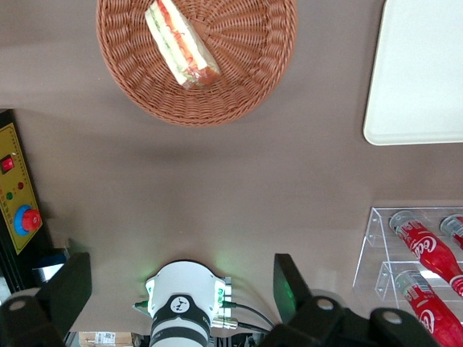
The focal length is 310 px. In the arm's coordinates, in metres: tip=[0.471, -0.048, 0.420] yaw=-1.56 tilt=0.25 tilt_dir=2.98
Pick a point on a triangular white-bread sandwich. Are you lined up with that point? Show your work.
Triangular white-bread sandwich: at (194, 67)
Where the gripper would land: (208, 94)
Gap right in the picture ≈ -0.015 m
Gap up in the picture ≈ 0.058 m
Picture right, in the arm's axes = (cos(yaw), sin(yaw)) = (cos(-1.56), sin(-1.56)) = (0.011, -1.000)
Picture up, in the arm's axes = (-sin(yaw), cos(yaw)) = (1.000, 0.011)
Move = gap right × picture right + gap up × picture up = -0.015 × (0.011, -1.000) + 0.058 × (1.000, 0.011) = (0.058, 0.016) m
New position = tip + move = (0.471, -0.048) + (0.058, 0.016) = (0.529, -0.032) m
Distance to move = √(0.058² + 0.016²) = 0.060 m
Lined up (within 0.02 m)? 0.060 ≥ 0.02, so no
